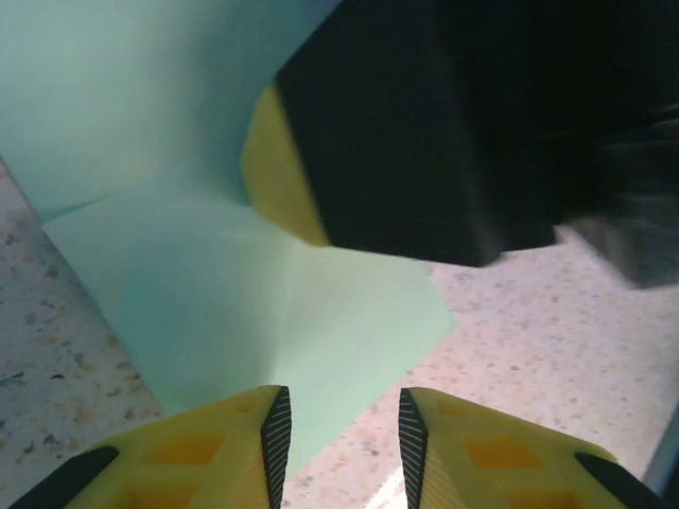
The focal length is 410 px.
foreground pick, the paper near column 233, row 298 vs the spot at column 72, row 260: The spot at column 72, row 260.
